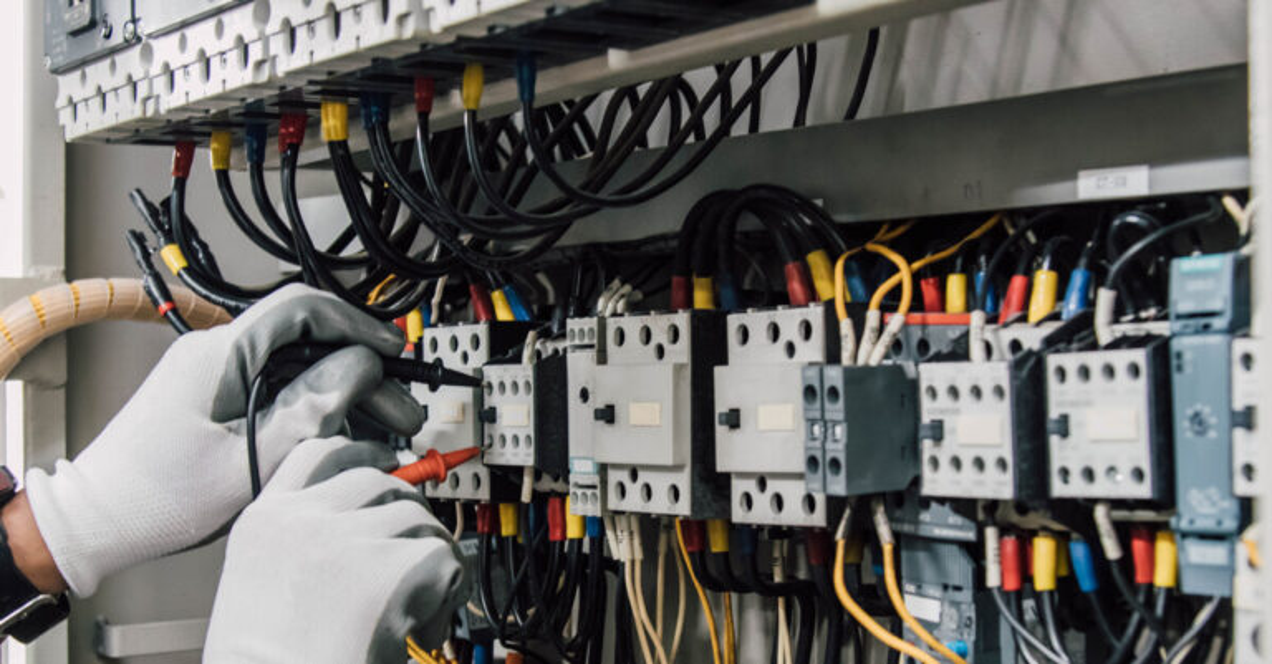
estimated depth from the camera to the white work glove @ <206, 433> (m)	0.79
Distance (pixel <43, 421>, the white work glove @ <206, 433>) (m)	0.26
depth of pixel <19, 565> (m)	0.83
